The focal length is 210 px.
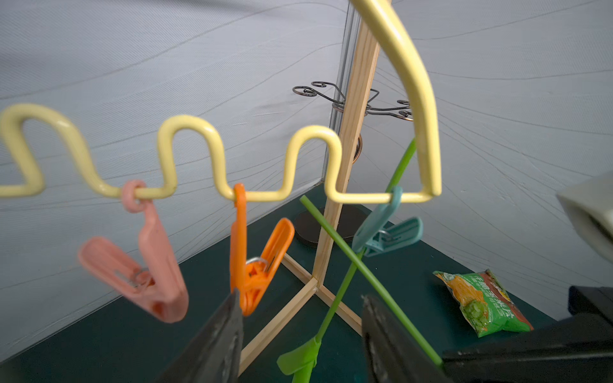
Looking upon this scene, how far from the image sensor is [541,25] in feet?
1.196

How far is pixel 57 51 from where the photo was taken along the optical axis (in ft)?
0.806

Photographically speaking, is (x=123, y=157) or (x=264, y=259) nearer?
(x=264, y=259)

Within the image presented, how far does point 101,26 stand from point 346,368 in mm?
565

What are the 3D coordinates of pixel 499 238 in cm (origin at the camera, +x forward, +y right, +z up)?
(50.9, 46.7, -11.9)

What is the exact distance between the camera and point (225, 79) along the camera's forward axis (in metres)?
0.398

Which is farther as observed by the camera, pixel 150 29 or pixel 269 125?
pixel 269 125

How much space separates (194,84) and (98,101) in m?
0.131

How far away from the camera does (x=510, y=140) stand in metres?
0.439

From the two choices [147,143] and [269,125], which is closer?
[147,143]

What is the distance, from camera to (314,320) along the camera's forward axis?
0.401 m

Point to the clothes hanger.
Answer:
(428,109)

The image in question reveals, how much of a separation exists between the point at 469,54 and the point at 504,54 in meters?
0.057

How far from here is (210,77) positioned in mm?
378

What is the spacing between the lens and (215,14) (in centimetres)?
34.2

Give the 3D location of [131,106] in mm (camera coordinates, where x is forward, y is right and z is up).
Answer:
(316, -254, 110)

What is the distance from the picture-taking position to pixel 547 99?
387 millimetres

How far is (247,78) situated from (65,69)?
254mm
